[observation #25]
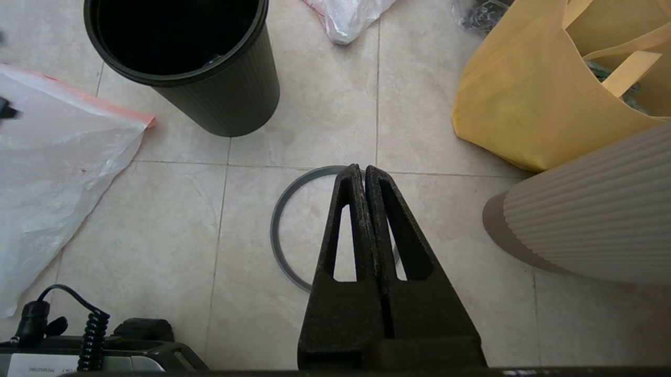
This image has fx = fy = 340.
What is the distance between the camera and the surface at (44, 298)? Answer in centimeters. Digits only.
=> 63.5
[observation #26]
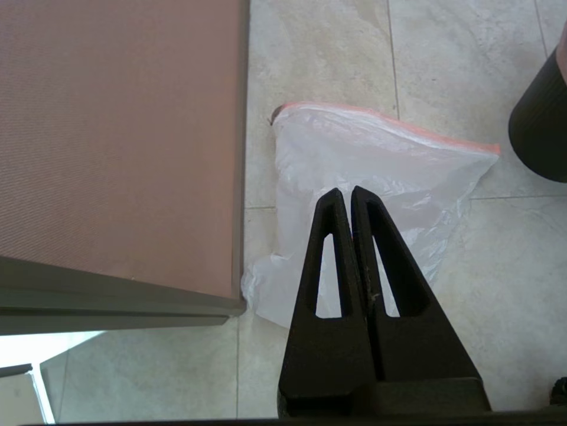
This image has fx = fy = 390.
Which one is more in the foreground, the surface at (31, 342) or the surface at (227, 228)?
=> surface at (227, 228)
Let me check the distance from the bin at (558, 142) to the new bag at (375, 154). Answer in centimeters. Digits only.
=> 29.4
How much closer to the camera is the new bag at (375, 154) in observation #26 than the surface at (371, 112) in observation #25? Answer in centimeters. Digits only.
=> 9.7
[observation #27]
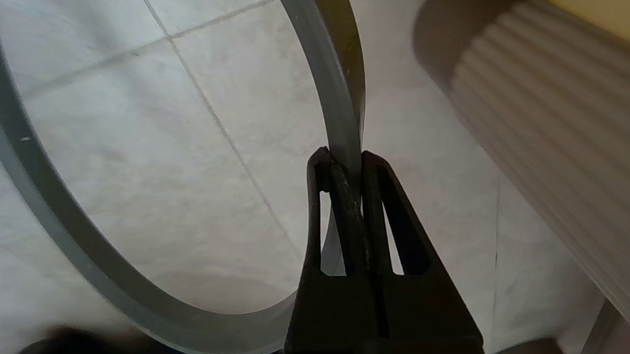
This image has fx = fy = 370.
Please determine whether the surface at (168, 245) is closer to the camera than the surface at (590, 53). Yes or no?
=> no
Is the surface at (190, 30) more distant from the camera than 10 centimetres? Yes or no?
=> yes
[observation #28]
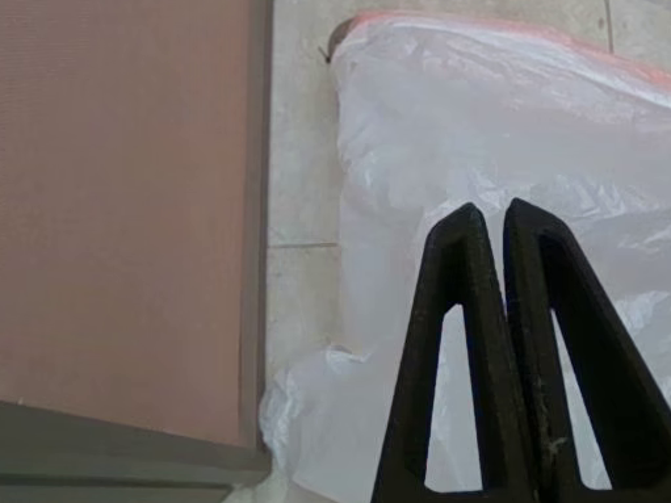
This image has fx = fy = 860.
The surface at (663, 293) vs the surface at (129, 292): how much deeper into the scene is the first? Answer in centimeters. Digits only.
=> 16.4
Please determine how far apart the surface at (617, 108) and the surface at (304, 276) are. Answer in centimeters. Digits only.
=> 28.0
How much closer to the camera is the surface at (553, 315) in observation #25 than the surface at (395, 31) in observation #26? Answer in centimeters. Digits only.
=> 19.4
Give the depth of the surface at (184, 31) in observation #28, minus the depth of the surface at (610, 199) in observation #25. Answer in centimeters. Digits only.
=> 17.7
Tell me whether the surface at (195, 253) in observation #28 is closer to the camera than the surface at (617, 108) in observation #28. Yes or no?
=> yes
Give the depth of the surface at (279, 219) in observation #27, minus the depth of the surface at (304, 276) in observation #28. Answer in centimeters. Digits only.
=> -22.0
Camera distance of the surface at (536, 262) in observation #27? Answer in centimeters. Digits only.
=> 65.5
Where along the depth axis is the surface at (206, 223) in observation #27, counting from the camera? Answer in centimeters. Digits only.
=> 47.2
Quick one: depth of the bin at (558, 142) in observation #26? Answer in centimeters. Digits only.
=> 58.2
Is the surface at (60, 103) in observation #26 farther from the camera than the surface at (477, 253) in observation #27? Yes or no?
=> no
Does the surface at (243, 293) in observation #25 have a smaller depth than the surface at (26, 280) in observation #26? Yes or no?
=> no
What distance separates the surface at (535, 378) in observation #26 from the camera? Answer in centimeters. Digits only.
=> 58.4
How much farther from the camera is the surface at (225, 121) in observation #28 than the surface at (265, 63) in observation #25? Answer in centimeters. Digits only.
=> 8.3
